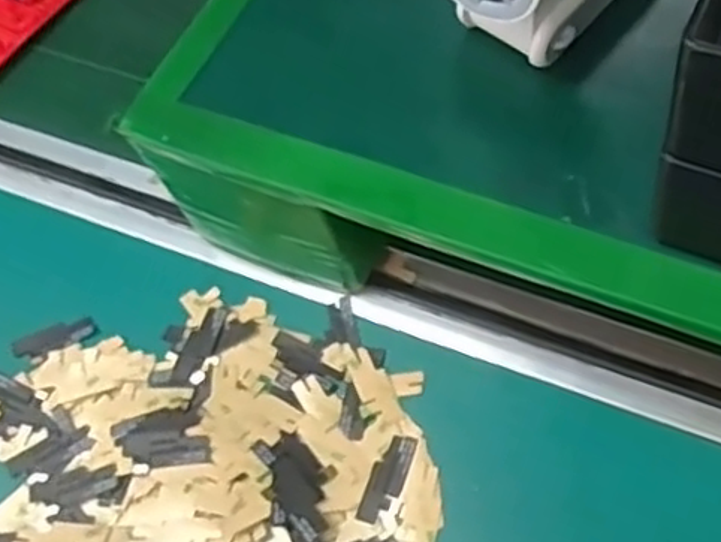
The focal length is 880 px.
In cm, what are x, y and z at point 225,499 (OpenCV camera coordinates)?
(-5.7, 9.9, 40.3)

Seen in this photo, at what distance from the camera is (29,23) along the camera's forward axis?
1.846 ft

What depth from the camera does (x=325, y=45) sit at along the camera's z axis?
0.391m

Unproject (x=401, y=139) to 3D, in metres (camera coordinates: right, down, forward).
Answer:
(0.018, -0.055, 0.371)

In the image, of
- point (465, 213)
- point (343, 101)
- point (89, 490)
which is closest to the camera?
point (465, 213)

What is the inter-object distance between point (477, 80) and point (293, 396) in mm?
171

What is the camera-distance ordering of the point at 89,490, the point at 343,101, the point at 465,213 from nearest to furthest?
the point at 465,213 → the point at 343,101 → the point at 89,490

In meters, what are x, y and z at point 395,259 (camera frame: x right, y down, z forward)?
(0.018, -0.006, 0.451)

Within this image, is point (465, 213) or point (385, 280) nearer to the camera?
point (465, 213)

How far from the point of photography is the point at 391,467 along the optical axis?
402 millimetres

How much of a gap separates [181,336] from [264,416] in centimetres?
6.4

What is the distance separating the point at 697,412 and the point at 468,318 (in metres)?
0.116

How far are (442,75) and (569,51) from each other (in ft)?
0.182

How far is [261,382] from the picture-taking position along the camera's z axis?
43.2 centimetres

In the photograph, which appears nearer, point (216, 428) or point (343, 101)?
point (343, 101)

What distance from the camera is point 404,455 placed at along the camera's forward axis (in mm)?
403

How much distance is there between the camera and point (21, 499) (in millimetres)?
429

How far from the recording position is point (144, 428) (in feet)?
1.404

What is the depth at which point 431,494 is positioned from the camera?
0.396 m

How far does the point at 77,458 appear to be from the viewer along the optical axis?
0.431 metres

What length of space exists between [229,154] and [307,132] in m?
0.033

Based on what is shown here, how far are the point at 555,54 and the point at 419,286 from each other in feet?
0.463
